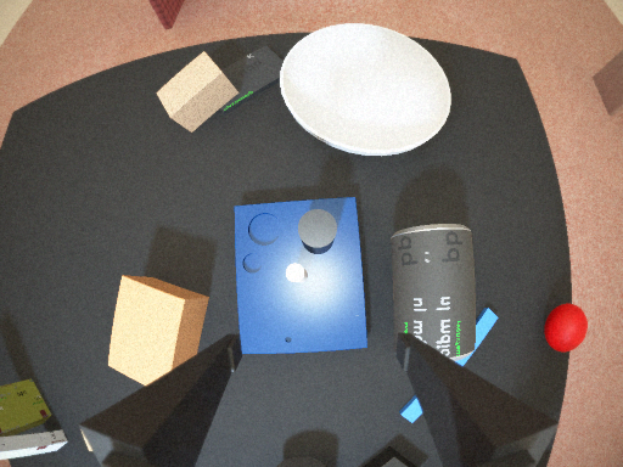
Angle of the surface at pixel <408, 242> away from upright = 36 deg
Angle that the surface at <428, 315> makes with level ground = 30 deg
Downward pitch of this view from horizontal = 80 deg
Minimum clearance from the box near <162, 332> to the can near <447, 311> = 175 millimetres
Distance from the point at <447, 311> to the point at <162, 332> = 232 millimetres
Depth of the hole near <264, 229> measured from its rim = 4 millimetres
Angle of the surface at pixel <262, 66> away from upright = 90 deg
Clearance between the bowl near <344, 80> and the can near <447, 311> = 70 millimetres
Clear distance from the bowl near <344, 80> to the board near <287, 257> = 40 millimetres
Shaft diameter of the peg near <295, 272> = 13 millimetres
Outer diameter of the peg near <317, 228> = 29 millimetres
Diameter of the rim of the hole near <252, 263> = 18 millimetres
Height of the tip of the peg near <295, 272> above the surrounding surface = 63 millimetres
